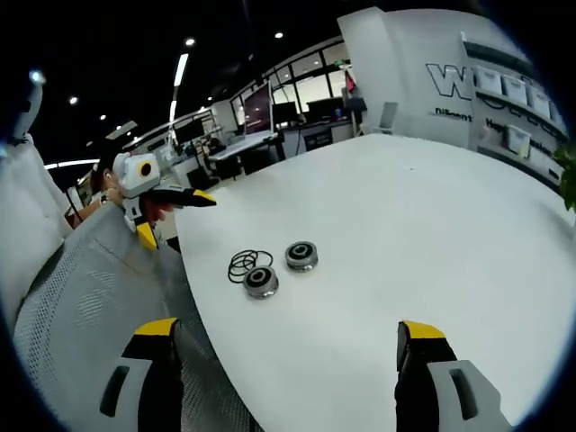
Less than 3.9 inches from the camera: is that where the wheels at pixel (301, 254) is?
No
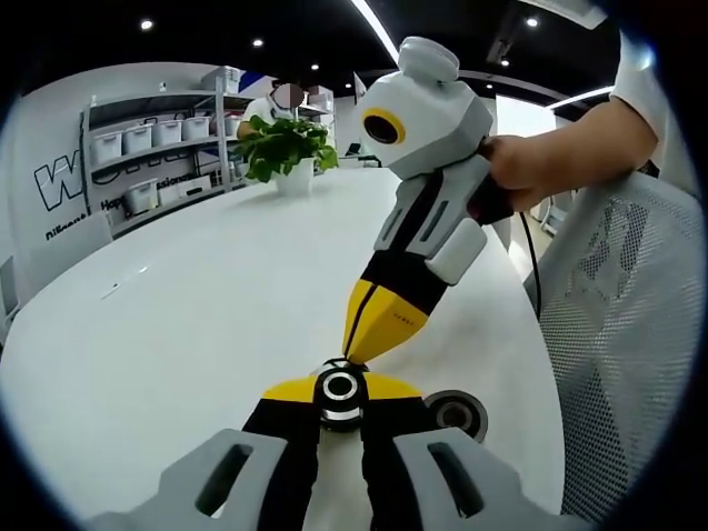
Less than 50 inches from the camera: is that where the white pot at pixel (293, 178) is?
Yes
